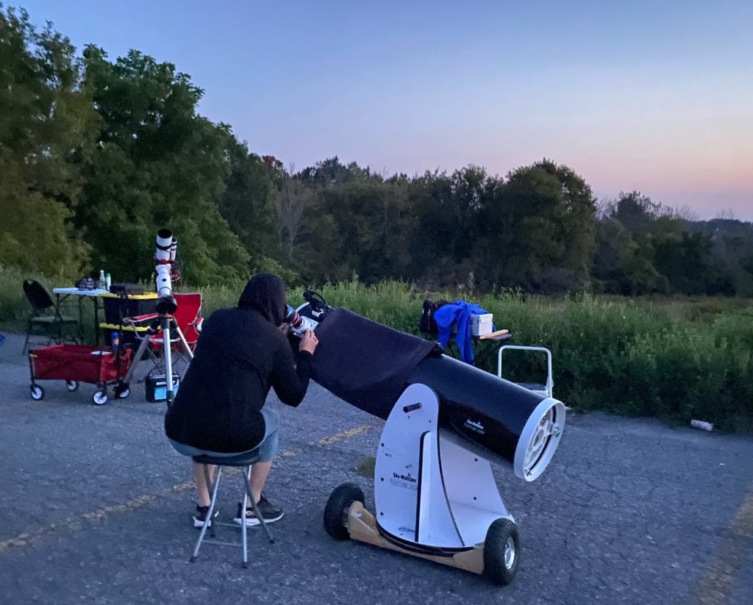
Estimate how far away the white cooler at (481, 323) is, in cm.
687.1
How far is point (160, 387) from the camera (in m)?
6.89
